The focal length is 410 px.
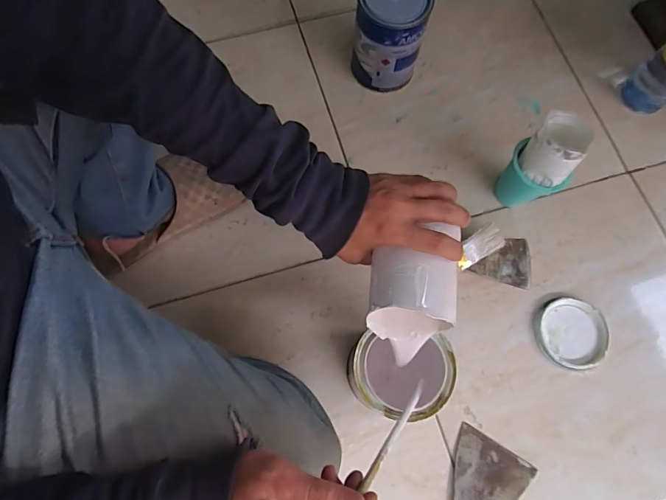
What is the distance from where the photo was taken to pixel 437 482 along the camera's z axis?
0.471 metres

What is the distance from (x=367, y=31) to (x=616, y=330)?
0.519 meters

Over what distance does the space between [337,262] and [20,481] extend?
37.7 cm

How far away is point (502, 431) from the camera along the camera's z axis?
49.9 cm

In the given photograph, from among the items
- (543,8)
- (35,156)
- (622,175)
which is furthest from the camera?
(543,8)

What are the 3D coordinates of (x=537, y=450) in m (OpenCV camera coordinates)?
(0.246, 0.241, 0.493)

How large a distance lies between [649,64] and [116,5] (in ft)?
2.450

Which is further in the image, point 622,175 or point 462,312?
point 622,175

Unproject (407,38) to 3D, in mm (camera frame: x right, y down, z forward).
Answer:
(99, -279, 540)

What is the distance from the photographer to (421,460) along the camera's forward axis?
1.589 feet

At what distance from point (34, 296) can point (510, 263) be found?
1.753ft

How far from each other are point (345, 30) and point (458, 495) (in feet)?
2.209

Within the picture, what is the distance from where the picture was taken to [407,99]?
0.635 metres

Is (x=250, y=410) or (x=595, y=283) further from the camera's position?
(x=595, y=283)

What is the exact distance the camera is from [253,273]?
55.0 centimetres

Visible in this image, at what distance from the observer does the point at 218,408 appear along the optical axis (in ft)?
1.140

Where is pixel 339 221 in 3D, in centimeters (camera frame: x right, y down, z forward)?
(0.6, -2.4, 34.5)

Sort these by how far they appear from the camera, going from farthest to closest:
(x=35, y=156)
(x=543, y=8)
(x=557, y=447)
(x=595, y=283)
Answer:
(x=543, y=8) > (x=595, y=283) > (x=557, y=447) > (x=35, y=156)

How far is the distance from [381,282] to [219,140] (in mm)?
173

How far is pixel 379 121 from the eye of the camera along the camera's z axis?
0.628m

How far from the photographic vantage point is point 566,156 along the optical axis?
1.520 feet

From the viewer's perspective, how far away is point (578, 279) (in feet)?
1.839

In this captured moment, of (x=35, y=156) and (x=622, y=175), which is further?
(x=622, y=175)
